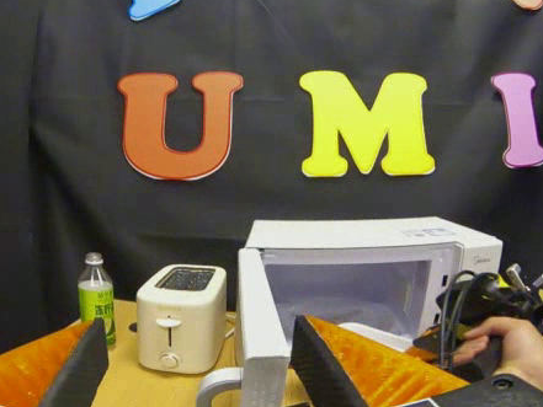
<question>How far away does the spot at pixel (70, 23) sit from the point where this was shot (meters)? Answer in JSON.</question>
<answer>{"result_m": 0.800}</answer>
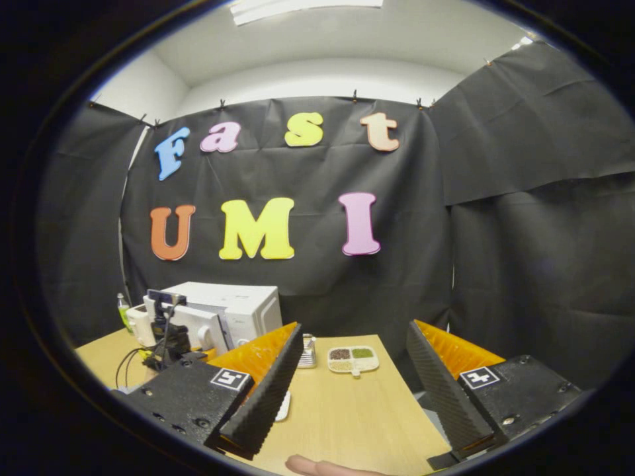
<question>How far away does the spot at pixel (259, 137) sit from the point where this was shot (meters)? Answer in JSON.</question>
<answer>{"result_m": 1.096}</answer>
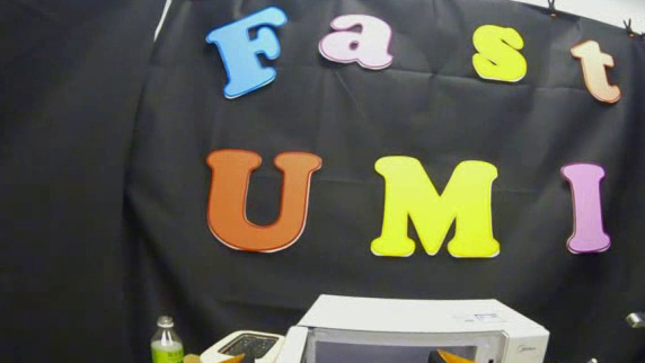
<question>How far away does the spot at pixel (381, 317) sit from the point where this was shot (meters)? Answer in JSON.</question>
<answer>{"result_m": 0.556}</answer>
